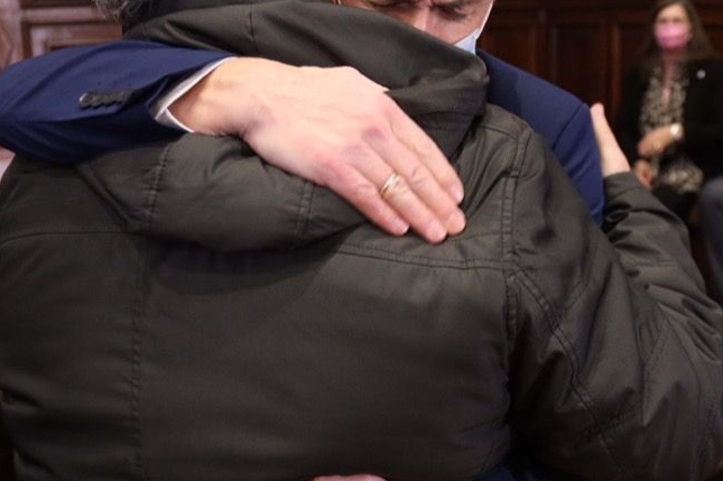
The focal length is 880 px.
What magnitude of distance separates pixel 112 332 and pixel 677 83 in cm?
367

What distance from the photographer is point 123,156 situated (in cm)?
77

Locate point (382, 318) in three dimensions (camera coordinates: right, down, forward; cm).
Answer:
(2, 6, 73)

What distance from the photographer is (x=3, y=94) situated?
87 centimetres

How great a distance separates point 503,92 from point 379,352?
0.36 meters

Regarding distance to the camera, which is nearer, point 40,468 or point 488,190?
point 488,190

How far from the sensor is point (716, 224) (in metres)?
3.73

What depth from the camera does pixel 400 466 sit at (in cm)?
80

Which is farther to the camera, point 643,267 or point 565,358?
point 643,267

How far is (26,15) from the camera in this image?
141 inches

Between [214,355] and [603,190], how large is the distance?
0.49 metres

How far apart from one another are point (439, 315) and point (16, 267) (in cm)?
43

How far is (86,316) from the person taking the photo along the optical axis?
817 millimetres

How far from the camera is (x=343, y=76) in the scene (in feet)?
2.47

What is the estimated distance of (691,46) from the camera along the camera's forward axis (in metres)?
3.92

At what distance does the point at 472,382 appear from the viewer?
2.50 ft

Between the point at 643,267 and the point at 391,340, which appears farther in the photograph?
the point at 643,267

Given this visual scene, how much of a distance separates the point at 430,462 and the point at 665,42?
3.57 m

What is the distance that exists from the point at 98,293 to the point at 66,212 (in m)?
0.09

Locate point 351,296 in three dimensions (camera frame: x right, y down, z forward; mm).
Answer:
(-7, 44, 734)

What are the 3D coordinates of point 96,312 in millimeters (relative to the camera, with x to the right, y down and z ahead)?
(-236, 62, 811)
